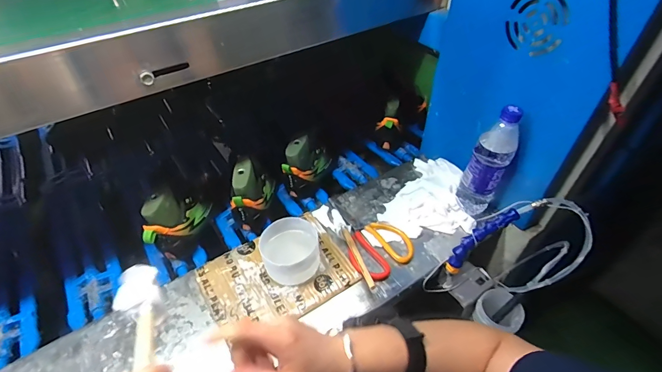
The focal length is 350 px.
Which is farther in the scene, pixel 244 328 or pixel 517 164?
pixel 517 164

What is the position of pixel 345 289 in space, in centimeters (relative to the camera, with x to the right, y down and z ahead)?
(2.5, 17.3, 58.5)

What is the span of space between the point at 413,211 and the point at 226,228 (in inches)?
15.13

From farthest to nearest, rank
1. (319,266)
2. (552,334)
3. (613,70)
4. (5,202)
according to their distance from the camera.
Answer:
(552,334) > (5,202) > (319,266) > (613,70)

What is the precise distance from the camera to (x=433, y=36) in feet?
2.243

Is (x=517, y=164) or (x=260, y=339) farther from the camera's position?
(x=517, y=164)

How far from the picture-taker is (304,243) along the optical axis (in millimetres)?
604

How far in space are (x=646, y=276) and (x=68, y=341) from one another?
5.584ft

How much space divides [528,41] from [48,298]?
3.035ft

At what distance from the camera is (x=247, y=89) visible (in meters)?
1.085

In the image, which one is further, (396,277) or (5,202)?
(5,202)

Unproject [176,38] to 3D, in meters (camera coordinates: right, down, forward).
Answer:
(-0.362, -0.345, 0.820)

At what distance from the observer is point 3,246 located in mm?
697

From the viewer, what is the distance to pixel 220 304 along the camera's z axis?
1.837 feet

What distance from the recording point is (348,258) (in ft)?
2.034

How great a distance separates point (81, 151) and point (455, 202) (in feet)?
3.084

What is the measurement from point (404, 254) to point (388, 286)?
73 millimetres

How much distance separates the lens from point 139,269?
317 millimetres

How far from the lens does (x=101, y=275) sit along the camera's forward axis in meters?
0.653

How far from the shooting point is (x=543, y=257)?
0.753 meters

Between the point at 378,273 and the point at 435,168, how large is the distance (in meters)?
0.299

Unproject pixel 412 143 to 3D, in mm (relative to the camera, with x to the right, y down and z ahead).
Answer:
(220, -114, 946)

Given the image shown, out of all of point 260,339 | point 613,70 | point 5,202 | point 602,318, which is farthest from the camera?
point 602,318
